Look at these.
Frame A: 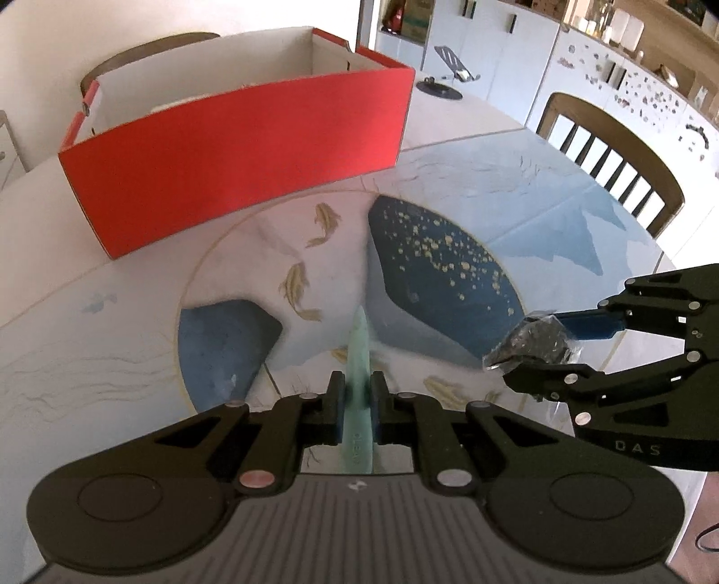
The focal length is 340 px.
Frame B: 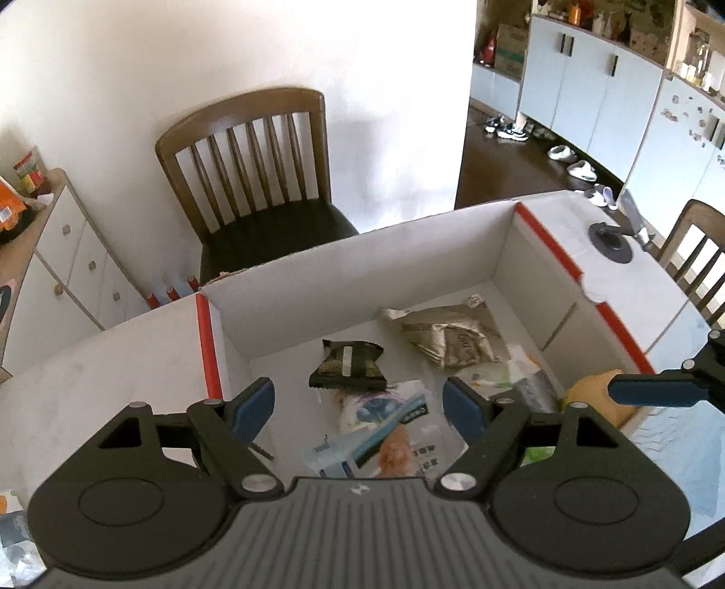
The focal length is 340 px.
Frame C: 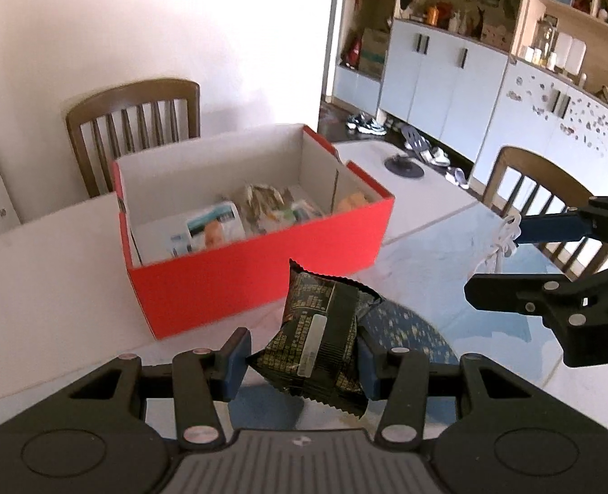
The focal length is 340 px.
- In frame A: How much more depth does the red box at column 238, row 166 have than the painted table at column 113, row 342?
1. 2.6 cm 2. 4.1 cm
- 2
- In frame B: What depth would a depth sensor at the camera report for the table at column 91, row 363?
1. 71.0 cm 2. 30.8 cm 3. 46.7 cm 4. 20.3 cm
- 2
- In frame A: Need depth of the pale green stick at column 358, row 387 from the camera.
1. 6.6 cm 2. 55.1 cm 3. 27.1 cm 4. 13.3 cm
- 4
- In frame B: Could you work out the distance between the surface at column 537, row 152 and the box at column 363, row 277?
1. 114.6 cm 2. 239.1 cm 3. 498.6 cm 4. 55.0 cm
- 2
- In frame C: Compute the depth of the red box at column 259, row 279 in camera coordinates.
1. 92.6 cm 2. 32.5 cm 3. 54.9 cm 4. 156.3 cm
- 2
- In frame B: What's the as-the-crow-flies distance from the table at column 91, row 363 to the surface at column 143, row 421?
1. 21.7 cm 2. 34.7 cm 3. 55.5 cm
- 2
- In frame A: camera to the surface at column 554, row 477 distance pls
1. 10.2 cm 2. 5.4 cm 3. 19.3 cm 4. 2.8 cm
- 2
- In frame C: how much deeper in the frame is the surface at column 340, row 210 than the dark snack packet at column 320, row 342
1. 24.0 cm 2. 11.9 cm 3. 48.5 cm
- 1
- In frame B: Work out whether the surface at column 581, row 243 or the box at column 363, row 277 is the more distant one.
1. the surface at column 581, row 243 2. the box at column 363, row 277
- 1
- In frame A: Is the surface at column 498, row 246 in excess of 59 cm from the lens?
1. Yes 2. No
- 2
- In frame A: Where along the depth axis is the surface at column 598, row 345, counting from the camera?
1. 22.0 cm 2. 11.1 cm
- 1
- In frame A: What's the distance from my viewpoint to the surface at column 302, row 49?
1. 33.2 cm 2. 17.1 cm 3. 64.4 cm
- 1
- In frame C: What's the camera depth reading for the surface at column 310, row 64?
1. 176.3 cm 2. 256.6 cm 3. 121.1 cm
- 3
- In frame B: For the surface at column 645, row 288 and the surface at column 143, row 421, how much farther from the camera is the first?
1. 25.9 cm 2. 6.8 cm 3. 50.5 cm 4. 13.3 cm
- 1
